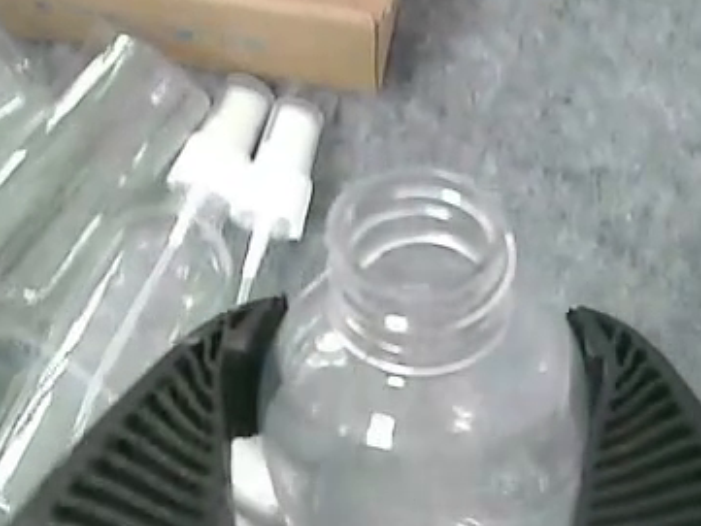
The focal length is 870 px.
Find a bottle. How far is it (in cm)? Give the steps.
Location: (424, 391)
Edge pixels: (263, 411), (585, 411)
Span in pixels = 585 - 263 = 322 px
Actual span ≈ 4.3 cm
Depth = focal length * actual span / span in pixels = 870 * 4.3 / 322 = 11.6 cm
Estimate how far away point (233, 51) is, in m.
0.286
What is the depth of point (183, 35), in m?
0.283
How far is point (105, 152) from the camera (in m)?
0.274
